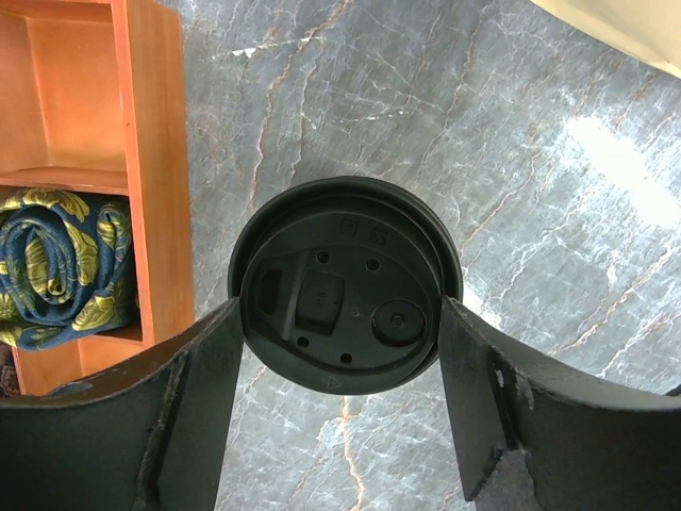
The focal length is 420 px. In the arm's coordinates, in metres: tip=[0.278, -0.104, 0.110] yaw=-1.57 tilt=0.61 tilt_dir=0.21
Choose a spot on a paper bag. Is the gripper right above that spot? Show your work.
Paper bag: pixel (640, 27)
Where the gripper would land: (341, 309)
Error right in the image ≈ 0.129 m
Error up in the image ≈ 0.109 m
Image right, in the arm's axes = (cos(yaw), sin(yaw)) = (cos(-1.57), sin(-1.57)) = (0.001, -1.000)
Image up, in the arm's axes = (-sin(yaw), cos(yaw)) = (1.000, 0.001)
Move = error right × image right + error up × image up = 0.129 × (0.001, -1.000) + 0.109 × (1.000, 0.001) = (0.109, -0.129) m
New position = tip + move = (0.278, -0.104) + (0.109, -0.129) = (0.387, -0.233) m
Length of the move = √(0.109² + (-0.129)²) = 0.169 m
Lined up (within 0.02 m)? 0.169 ≥ 0.02, so no
